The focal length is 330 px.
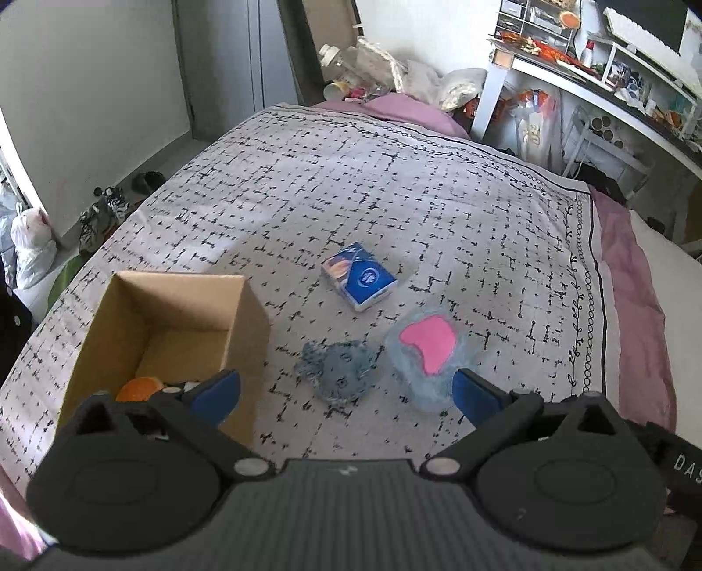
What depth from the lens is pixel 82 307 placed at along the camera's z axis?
339 millimetres

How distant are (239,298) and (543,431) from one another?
0.735ft

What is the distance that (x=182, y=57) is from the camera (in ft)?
3.779

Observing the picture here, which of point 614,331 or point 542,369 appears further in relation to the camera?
point 614,331

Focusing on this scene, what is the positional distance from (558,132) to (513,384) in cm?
87.6

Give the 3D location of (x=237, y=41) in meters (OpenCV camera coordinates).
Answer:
(-0.473, -1.079, 1.039)

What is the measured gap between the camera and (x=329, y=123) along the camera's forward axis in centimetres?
61.6

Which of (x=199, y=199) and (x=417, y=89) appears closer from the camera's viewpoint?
(x=199, y=199)

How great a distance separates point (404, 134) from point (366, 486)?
0.669 m

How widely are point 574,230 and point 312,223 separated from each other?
18.06 inches

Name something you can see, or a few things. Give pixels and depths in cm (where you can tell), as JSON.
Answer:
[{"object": "open cardboard box", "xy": [175, 325], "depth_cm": 32.6}, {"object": "blue tissue pack", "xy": [359, 276], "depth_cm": 34.7}, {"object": "patterned bedspread", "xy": [395, 185], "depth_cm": 50.4}, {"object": "cluttered white desk", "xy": [592, 79]}]

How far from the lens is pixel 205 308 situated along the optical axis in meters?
0.298

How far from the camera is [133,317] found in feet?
0.977

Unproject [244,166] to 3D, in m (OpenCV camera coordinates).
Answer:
(-0.182, -0.224, 0.529)

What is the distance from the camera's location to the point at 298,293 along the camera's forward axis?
367mm

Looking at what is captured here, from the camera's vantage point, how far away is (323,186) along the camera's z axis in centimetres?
49.9

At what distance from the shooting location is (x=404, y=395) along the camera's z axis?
0.294 meters

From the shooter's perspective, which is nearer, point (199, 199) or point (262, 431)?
point (262, 431)
